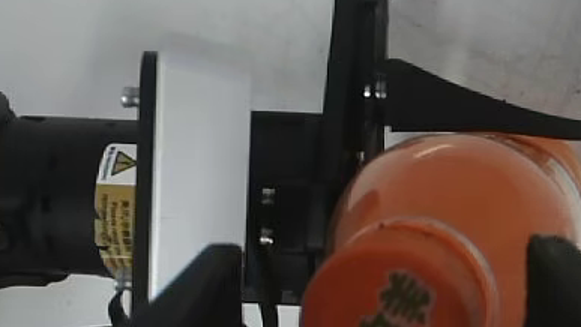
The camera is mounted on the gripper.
Query: Would the left arm have the shorter reach to the orange cap near column 391, row 321, if arms stood at the photo's left and right edges?
Result: No
Query: Compared with the right side of the image, does the left side show more or less of the orange cap near column 391, row 321?
Result: Less
